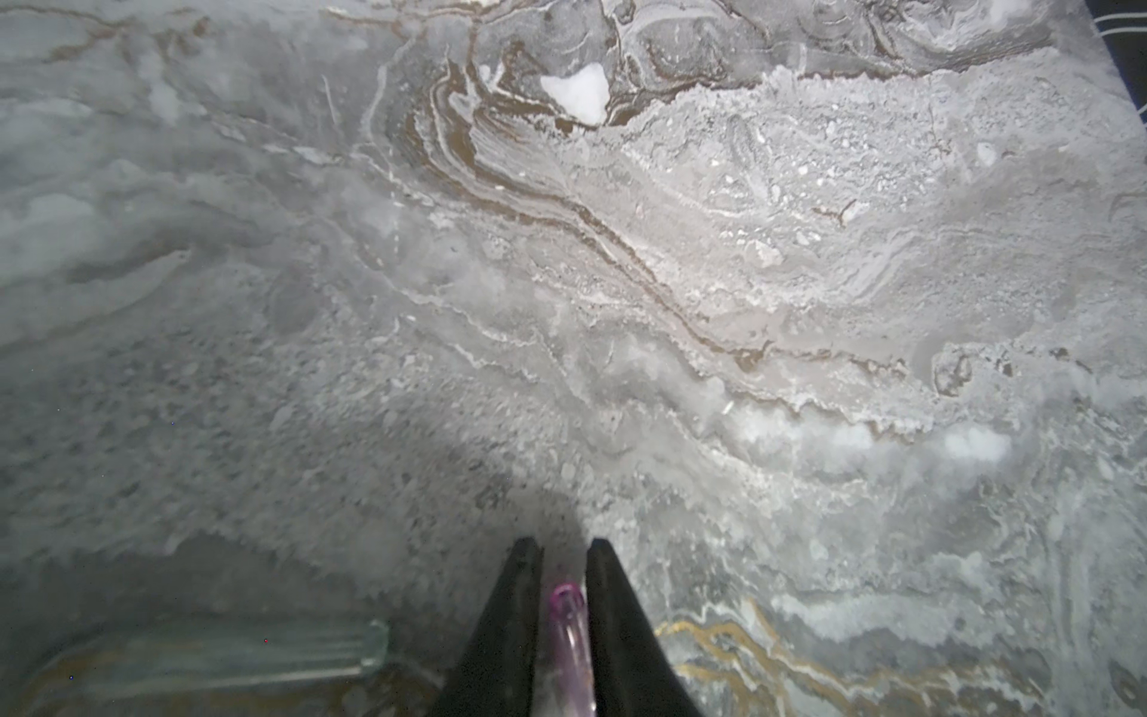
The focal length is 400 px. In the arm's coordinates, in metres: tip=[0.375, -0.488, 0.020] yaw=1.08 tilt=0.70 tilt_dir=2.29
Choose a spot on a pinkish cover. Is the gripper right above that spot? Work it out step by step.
Pinkish cover: at (568, 626)
Going straight down, the gripper lands at: (564, 566)
Gap right in the picture: about 0.001 m
Gap up in the picture: about -0.013 m
Picture right, in the arm's axes = (cos(yaw), sin(yaw)) = (cos(1.08), sin(1.08)) = (0.471, 0.882)
Picture up, in the arm's axes = (-sin(yaw), cos(yaw)) = (-0.882, 0.471)
Move = gap right * picture right + gap up * picture up = 0.001 * (0.471, 0.882) + (-0.013) * (-0.882, 0.471) = (0.012, -0.005) m
New position = tip + move = (0.375, -0.488) + (0.012, -0.005) = (0.387, -0.493) m
Distance to move = sqrt(0.012^2 + (-0.005)^2) = 0.013 m
Lined up (within 0.02 m)? 0.013 < 0.02, so yes
